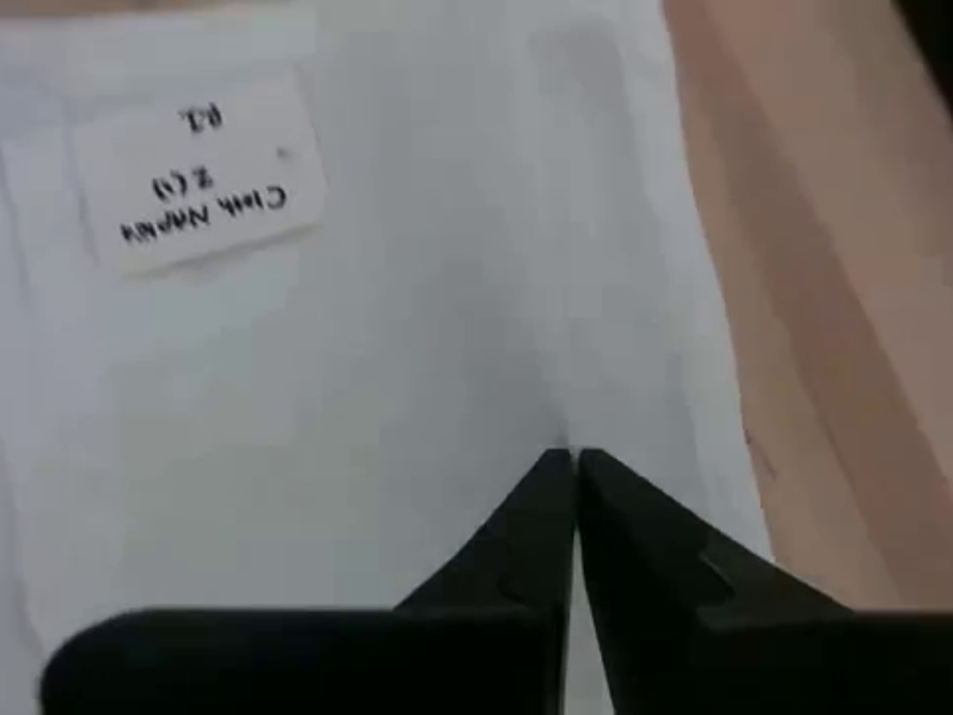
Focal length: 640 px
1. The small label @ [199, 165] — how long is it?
2.1in.
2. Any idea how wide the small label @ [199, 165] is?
1.5in.
